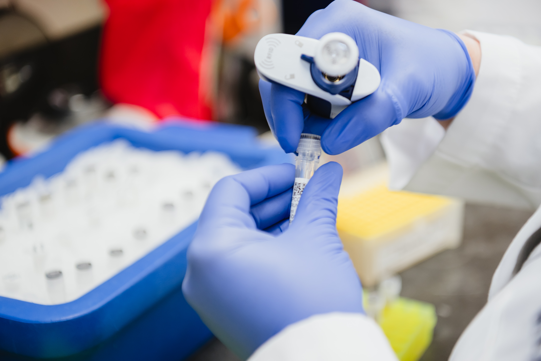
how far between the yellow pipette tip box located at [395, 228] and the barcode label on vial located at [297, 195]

Approx. 6.0 inches.

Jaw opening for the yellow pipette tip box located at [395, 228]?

Approx. 3.6 inches.

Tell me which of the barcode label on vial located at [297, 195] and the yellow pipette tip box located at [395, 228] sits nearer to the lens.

The barcode label on vial.

